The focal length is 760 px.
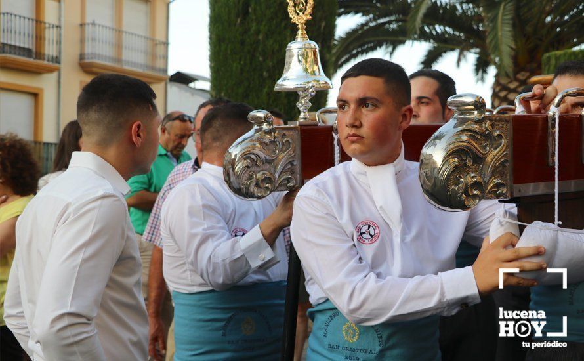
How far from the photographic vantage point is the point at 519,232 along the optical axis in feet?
6.40

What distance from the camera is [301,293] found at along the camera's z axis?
14.8 feet

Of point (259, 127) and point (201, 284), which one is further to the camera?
point (201, 284)

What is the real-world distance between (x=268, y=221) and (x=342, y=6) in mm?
8040

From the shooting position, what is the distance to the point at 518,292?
3107mm

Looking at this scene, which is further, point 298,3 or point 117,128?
point 298,3

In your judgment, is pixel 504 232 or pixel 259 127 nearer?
pixel 504 232

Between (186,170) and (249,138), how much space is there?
7.53 ft

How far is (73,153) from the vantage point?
88.0 inches

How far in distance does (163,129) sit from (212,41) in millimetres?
4235

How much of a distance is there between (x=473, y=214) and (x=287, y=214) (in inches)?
24.9

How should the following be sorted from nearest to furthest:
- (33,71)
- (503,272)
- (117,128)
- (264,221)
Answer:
(503,272)
(117,128)
(264,221)
(33,71)

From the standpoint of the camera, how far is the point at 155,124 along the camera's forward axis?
7.64 feet

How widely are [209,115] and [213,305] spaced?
0.82m

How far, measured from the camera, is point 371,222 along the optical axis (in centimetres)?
219

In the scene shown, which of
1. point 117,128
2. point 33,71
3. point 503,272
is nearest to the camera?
point 503,272

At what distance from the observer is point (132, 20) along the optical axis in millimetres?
19516

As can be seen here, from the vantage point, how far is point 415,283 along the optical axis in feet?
6.60

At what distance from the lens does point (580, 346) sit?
2.08 meters

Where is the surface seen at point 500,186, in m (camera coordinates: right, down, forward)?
(0.50, 0.01, 1.80)

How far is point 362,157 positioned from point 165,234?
1235 mm

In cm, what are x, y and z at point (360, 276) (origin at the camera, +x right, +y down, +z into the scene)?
(19, 26, 207)

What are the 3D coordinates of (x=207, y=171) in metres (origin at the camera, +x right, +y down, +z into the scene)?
(-0.36, -0.04, 3.20)
